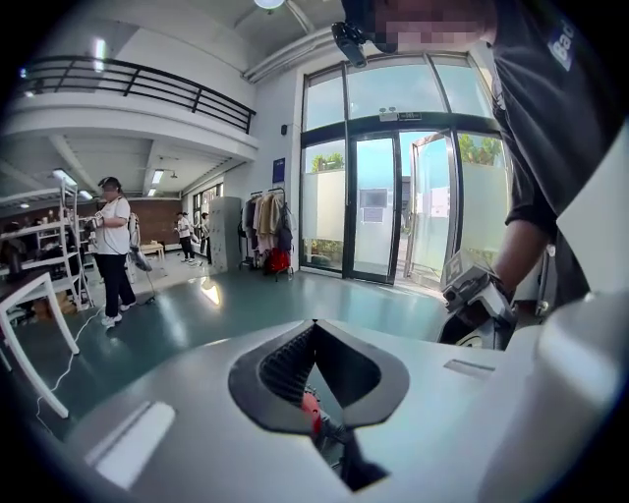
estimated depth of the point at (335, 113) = 6.6 ft
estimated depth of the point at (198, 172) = 11.0 ft
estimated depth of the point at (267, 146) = 8.1 ft
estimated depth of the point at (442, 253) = 5.5 ft
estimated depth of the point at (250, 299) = 5.5 ft
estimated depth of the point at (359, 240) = 7.4 ft
